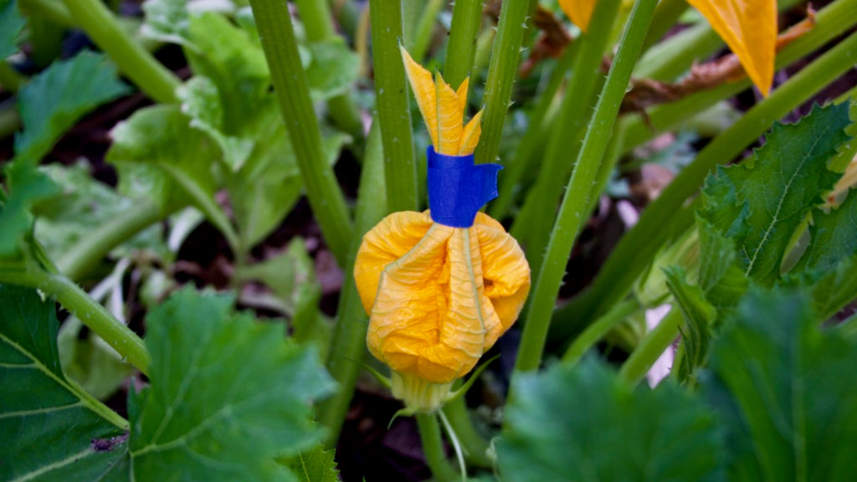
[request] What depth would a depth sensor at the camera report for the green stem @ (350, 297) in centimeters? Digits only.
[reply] 50.6
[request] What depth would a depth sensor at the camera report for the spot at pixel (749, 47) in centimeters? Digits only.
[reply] 40.9
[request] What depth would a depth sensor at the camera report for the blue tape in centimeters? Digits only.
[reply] 38.8
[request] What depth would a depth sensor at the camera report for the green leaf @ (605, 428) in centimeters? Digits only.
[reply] 29.5
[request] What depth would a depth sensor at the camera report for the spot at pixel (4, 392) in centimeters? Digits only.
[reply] 37.0
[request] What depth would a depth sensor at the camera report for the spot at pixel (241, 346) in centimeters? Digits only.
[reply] 32.4
